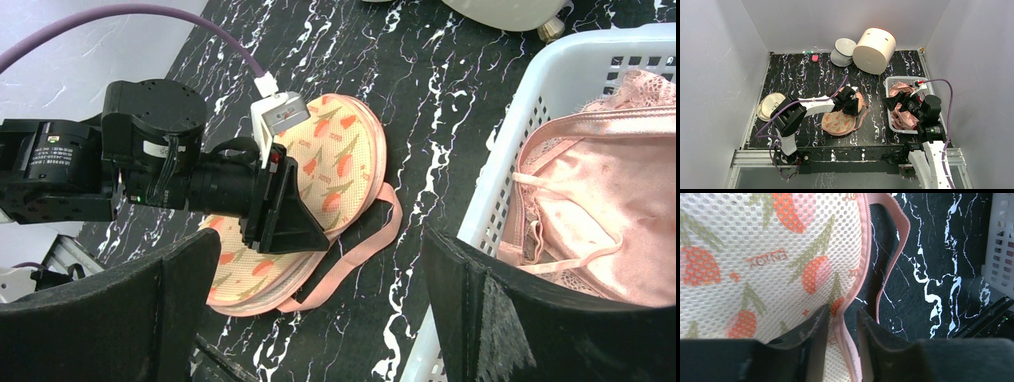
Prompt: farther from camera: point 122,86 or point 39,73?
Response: point 39,73

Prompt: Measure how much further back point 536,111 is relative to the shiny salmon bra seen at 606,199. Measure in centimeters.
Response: 4.1 cm

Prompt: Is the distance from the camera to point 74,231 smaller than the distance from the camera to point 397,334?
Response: no

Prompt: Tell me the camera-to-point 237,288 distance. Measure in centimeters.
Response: 40.7 cm

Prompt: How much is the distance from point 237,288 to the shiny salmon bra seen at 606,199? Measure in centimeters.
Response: 36.4 cm

